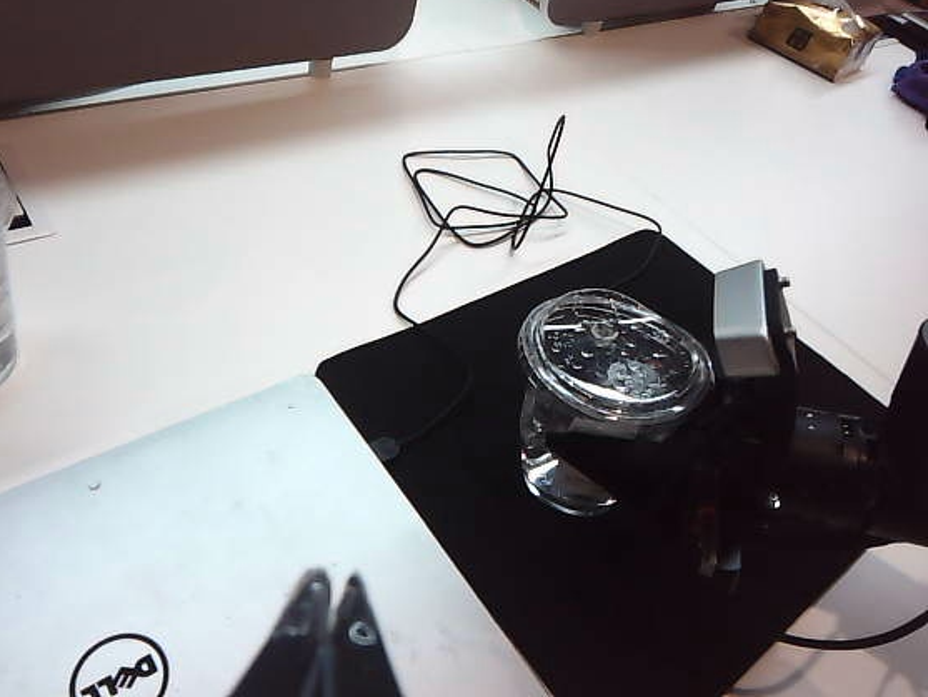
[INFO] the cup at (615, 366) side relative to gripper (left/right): Right
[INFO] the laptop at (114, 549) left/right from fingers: 137 mm left
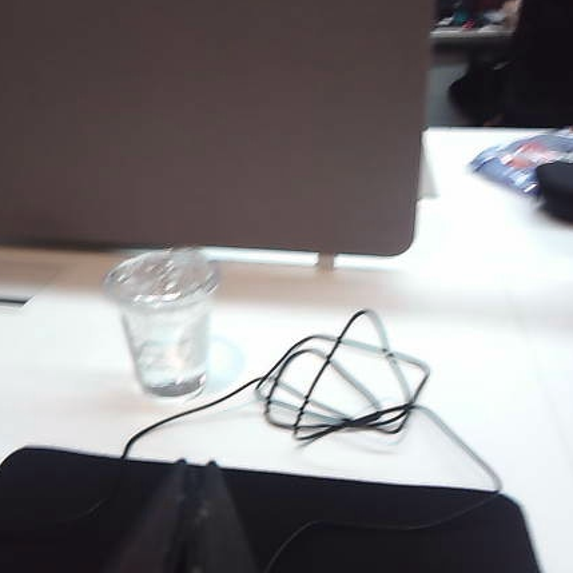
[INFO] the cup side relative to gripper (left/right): Left
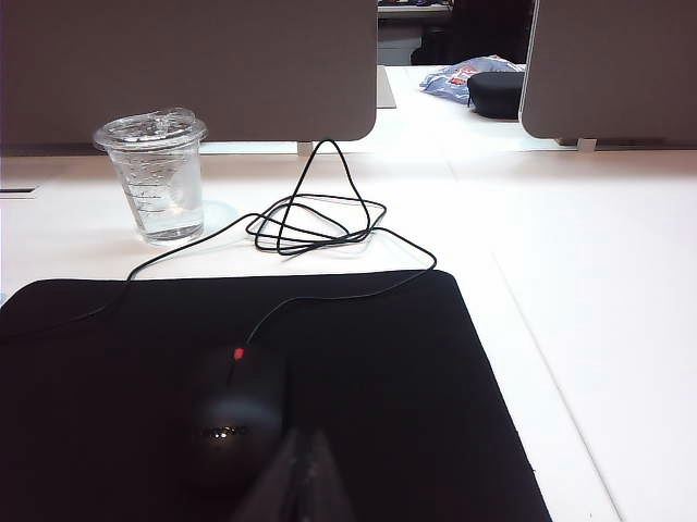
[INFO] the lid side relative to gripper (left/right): Left
